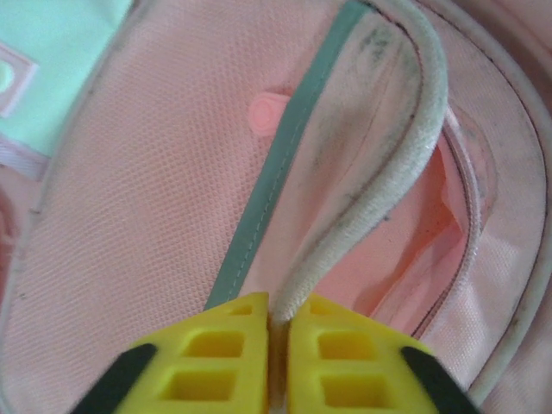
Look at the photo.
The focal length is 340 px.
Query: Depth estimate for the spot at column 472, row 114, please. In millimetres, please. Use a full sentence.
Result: The scene depth at the spot at column 472, row 114 is 147 millimetres.
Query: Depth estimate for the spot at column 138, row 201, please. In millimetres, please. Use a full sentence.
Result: The scene depth at the spot at column 138, row 201 is 142 millimetres.
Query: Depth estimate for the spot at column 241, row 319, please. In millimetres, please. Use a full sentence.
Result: The scene depth at the spot at column 241, row 319 is 74 millimetres.
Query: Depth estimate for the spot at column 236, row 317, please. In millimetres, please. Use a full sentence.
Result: The scene depth at the spot at column 236, row 317 is 75 millimetres.
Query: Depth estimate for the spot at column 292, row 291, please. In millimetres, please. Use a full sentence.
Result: The scene depth at the spot at column 292, row 291 is 76 millimetres.
